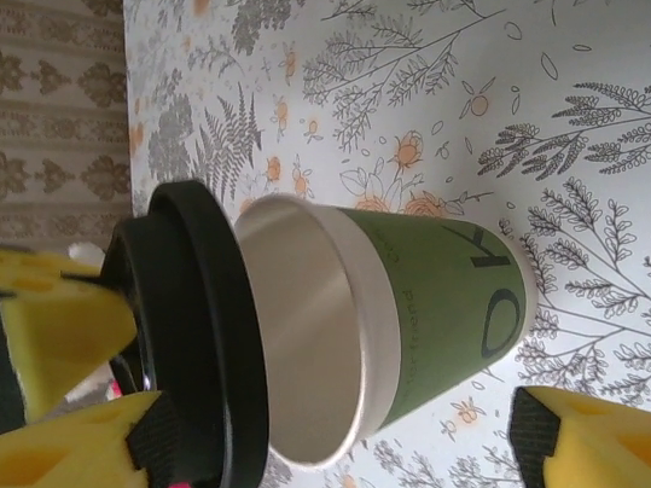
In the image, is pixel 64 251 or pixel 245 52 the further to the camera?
pixel 64 251

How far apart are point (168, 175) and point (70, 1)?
0.366 m

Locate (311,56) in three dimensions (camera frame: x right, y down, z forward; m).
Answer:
(-0.010, -0.128, 0.317)

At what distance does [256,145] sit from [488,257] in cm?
25.4

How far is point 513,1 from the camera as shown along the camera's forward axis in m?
0.196

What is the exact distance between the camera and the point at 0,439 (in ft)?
0.237

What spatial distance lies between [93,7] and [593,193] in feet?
2.559

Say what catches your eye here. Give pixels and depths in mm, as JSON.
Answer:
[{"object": "round black lid", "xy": [209, 341], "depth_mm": 105}]

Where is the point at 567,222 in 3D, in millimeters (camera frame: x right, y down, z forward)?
(97, -8, 185)

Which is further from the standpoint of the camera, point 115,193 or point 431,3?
point 115,193

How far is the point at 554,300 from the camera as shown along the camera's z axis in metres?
0.192

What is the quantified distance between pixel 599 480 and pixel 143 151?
2.123 feet

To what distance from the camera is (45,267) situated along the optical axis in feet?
0.492

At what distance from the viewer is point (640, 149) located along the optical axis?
0.162m

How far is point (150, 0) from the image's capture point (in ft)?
1.894

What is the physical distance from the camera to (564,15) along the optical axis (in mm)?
180

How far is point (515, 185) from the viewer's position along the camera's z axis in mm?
202

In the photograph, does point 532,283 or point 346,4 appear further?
point 346,4
